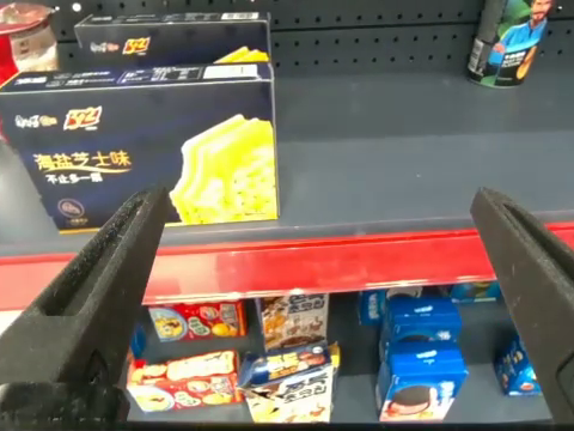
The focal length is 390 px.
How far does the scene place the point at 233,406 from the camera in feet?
1.808

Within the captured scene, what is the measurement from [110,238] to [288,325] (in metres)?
0.512

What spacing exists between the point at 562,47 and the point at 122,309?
604 mm

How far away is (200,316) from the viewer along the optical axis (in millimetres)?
588

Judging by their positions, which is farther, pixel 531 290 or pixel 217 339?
pixel 217 339

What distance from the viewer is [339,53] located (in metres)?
0.491

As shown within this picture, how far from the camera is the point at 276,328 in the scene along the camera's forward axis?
57.9cm

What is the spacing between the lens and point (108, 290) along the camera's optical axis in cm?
8.1

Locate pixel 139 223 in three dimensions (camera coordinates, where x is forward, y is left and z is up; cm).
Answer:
(10.1, 3.8, -0.2)

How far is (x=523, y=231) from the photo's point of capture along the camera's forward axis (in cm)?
9.9

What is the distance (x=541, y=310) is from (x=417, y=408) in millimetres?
491

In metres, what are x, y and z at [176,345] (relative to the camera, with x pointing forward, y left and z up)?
(0.601, 0.171, -0.201)

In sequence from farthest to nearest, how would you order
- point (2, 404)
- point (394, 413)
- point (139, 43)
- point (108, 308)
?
1. point (394, 413)
2. point (139, 43)
3. point (108, 308)
4. point (2, 404)

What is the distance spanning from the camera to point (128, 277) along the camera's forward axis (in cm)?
9.2

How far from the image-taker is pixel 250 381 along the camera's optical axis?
0.438 meters

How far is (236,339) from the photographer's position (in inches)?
23.83

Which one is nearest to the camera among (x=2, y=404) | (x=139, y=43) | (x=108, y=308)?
(x=2, y=404)

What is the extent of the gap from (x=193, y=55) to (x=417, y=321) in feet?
1.391

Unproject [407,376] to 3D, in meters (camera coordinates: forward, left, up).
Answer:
(0.470, -0.146, -0.196)

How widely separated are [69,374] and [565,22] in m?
0.615

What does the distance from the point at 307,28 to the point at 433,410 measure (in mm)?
511

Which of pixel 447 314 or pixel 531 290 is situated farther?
pixel 447 314
